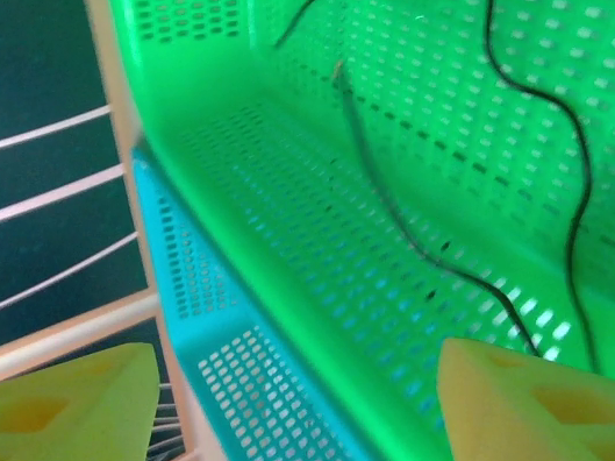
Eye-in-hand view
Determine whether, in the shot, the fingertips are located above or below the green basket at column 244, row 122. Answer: below
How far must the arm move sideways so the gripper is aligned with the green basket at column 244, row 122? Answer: left by 3.2 centimetres
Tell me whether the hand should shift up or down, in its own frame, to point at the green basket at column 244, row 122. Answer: down
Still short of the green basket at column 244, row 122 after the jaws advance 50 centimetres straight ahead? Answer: no
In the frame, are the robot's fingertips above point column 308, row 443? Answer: yes
